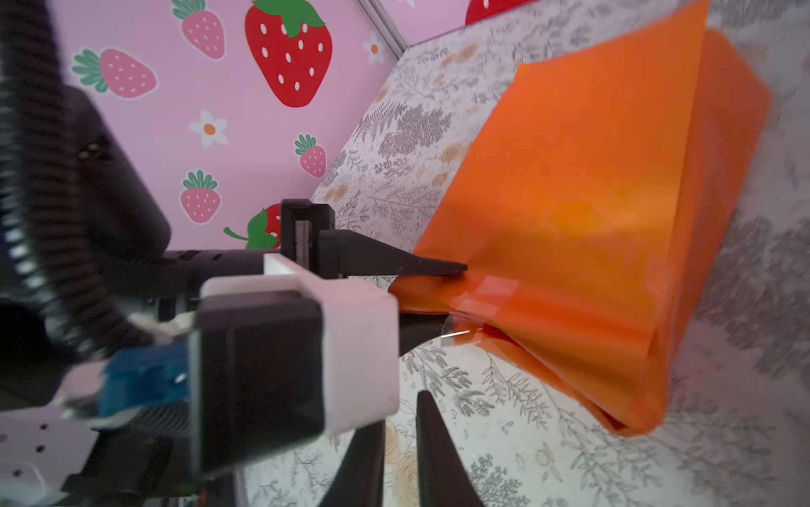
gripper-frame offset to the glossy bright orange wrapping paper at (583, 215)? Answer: It's 92 mm to the right, 37 mm up and 74 mm forward.
